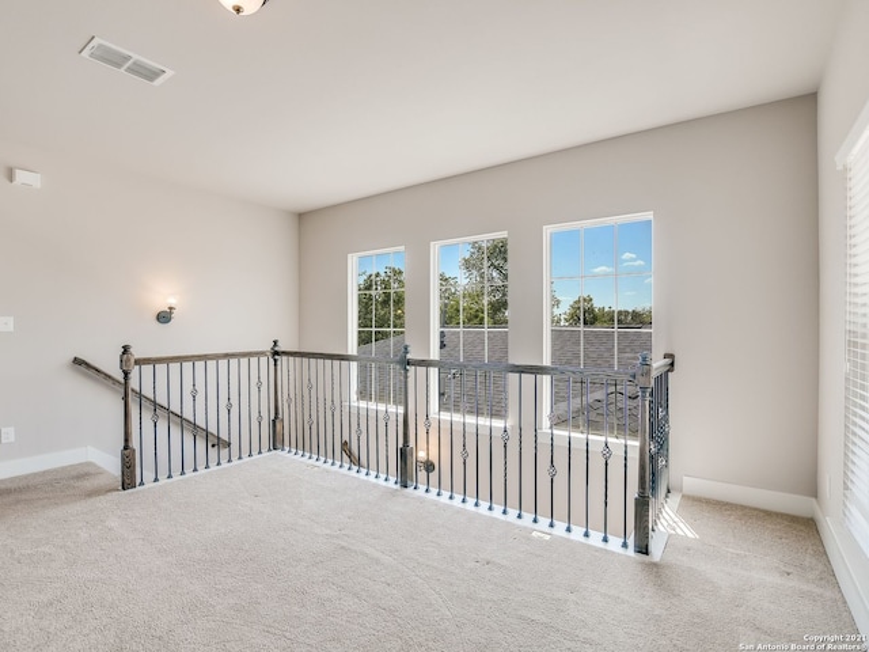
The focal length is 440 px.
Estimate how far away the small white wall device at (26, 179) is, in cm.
367.6
